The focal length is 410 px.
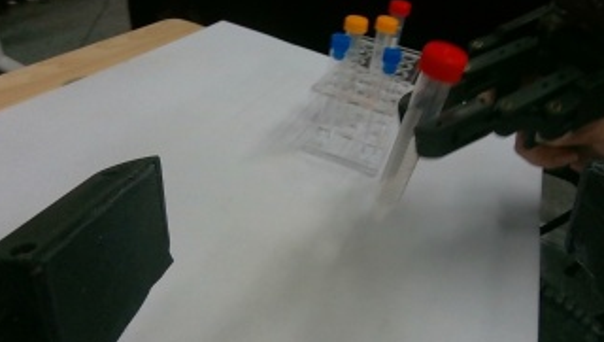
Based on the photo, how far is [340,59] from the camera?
1.194ft

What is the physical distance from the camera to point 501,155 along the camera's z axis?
0.454m

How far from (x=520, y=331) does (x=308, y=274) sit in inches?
6.10

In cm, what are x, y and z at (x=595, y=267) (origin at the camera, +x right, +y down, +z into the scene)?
(5.7, 1.9, 7.7)

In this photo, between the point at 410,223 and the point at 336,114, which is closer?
the point at 410,223

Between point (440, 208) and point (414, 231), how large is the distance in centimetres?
4.5

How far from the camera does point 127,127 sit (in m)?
0.410

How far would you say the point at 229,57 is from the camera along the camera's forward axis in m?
0.556

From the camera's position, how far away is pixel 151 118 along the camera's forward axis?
1.397ft

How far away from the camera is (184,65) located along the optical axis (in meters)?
0.523

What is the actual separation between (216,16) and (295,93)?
1.051 metres

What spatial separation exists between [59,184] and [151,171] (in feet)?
1.005

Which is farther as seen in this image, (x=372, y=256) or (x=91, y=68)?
(x=91, y=68)

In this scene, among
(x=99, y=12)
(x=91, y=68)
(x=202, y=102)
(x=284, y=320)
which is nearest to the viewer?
(x=284, y=320)

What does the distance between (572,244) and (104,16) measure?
2439 mm

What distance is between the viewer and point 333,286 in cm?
29.5

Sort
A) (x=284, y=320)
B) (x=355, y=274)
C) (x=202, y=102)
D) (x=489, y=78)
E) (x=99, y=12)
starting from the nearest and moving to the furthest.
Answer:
(x=489, y=78) < (x=284, y=320) < (x=355, y=274) < (x=202, y=102) < (x=99, y=12)

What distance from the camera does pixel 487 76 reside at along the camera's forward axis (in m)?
0.231

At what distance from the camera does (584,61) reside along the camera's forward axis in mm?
201

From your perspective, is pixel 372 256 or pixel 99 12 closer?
pixel 372 256

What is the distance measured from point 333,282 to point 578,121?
0.612 ft

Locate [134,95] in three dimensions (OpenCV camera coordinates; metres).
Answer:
(-0.181, -0.082, 0.455)

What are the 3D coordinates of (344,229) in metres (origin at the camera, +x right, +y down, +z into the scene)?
(0.035, 0.048, 0.339)
